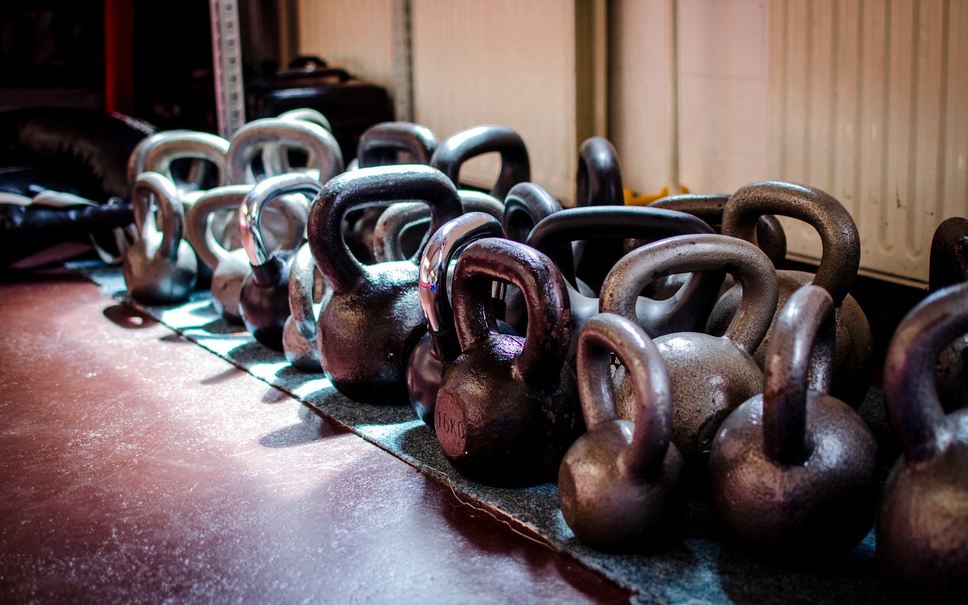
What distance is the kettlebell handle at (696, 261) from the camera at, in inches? 61.6 in
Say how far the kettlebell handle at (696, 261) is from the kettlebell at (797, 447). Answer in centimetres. 28.4 cm
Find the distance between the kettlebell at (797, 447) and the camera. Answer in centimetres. 135.0 cm
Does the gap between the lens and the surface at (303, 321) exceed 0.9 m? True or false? true
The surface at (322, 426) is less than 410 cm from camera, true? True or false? true
